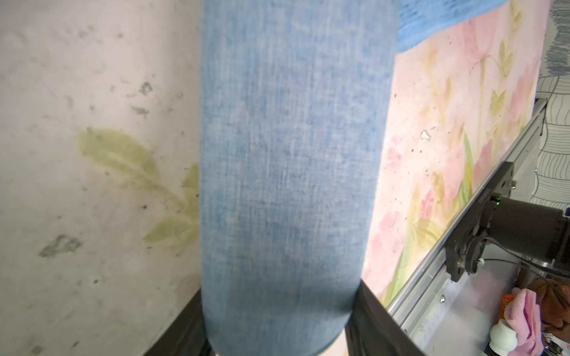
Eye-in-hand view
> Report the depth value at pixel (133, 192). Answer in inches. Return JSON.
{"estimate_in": 2.9}
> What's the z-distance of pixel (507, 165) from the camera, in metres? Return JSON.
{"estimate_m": 0.306}
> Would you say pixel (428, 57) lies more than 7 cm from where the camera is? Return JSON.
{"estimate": true}
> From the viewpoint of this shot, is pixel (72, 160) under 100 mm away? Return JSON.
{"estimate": true}
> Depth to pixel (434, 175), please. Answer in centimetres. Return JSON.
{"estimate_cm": 19.9}
